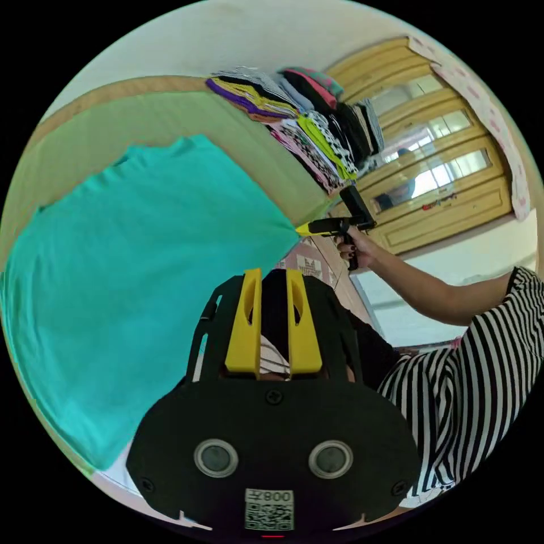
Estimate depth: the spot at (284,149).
58.5 centimetres
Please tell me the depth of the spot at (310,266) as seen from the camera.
133.2 centimetres
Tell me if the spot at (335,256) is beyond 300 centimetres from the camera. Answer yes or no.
no
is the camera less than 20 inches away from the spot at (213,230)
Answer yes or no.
yes
